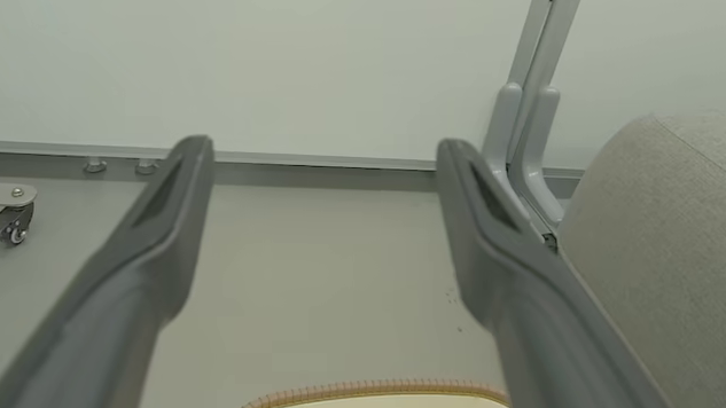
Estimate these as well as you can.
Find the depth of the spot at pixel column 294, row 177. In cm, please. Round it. About 102 centimeters.
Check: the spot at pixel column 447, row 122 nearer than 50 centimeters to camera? No
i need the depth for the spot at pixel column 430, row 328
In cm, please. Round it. It's roughly 79 centimeters from the lens.
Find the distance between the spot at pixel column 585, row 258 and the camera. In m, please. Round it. Around 0.73 meters.
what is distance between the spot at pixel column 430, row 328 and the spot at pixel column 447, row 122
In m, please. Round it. Somewhere around 0.35 meters.
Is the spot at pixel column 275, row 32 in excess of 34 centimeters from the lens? Yes
